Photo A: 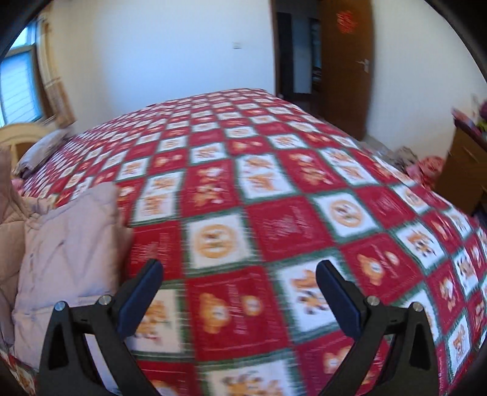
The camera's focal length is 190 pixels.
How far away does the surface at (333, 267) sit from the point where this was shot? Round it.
4 in
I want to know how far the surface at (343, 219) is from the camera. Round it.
9 in
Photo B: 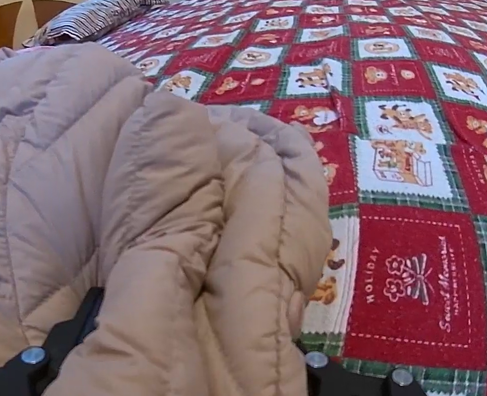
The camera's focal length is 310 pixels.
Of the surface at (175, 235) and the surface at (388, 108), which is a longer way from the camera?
the surface at (388, 108)
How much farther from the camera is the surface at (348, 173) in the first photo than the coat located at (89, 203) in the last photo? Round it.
8 in
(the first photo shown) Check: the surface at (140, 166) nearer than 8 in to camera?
no
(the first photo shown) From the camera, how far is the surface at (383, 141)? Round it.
56 in
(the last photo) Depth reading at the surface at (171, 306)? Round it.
3 in
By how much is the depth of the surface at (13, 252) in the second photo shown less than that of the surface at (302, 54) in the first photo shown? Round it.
104 in
